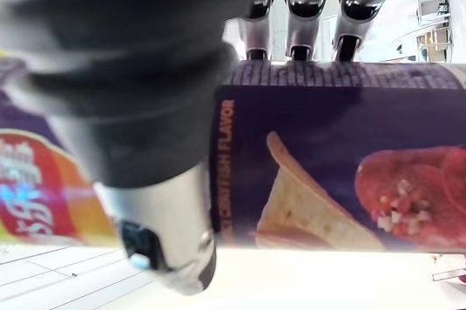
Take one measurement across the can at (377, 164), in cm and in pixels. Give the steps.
Real size ≈ 6.9 cm
Edge pixels: (376, 250), (379, 64)
Apparent size = √((379 - 376)² + (250 - 64)²) = 186 px
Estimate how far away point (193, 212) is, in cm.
6.9
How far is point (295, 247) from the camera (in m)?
0.087
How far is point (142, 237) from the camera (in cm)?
6.5
